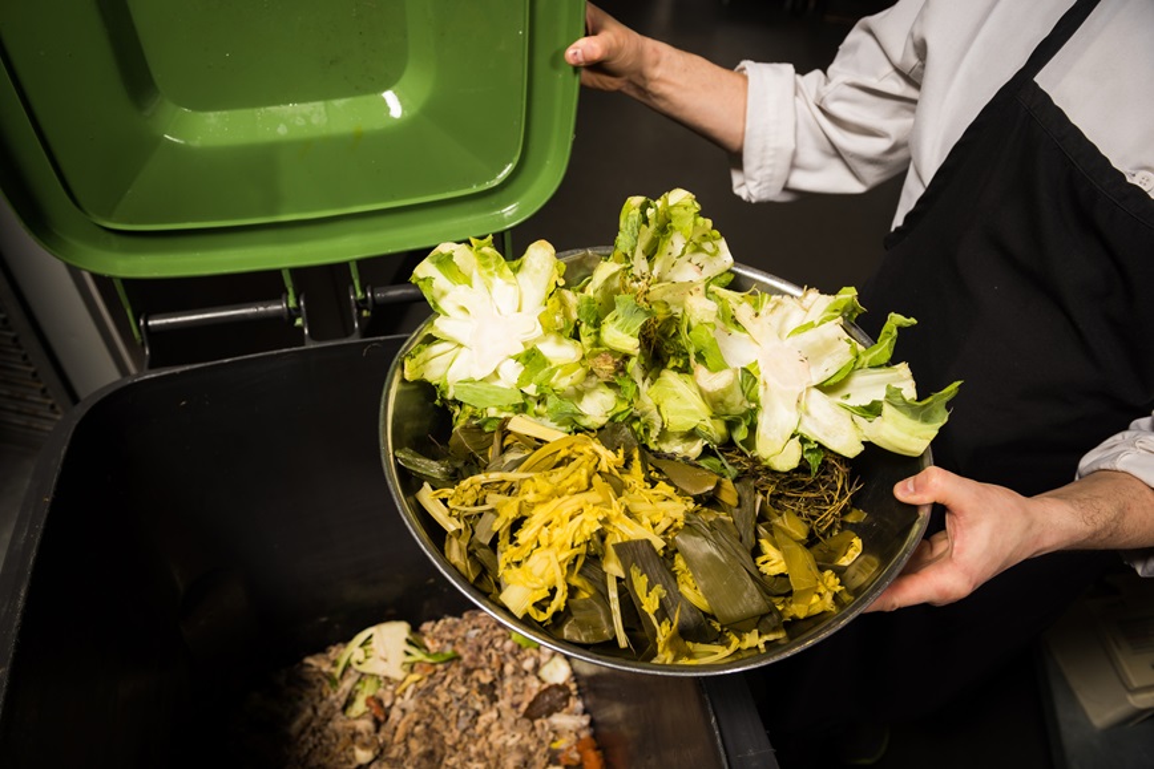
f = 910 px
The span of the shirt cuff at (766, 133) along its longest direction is 13 cm.
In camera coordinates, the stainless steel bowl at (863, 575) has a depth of 60 cm.
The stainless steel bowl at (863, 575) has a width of 36 cm.
